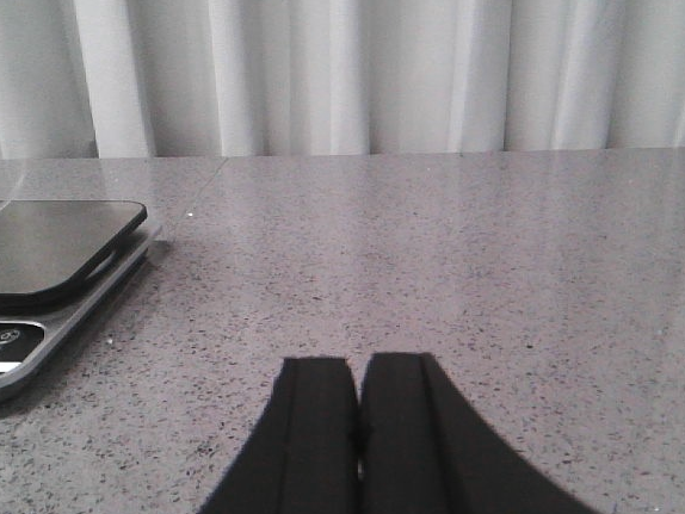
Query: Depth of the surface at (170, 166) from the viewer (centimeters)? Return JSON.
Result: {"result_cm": 65.9}
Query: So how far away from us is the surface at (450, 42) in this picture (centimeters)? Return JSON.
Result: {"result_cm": 66.7}
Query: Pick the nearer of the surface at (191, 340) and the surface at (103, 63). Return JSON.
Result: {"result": "surface at (191, 340)"}
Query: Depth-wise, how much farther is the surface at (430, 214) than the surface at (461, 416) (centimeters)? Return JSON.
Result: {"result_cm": 41.6}
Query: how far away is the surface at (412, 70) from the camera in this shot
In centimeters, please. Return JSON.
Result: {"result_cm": 68.6}
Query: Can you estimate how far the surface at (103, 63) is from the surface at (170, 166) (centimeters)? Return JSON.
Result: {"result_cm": 13.8}
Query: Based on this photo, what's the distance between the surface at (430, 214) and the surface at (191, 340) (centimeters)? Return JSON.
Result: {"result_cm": 25.1}
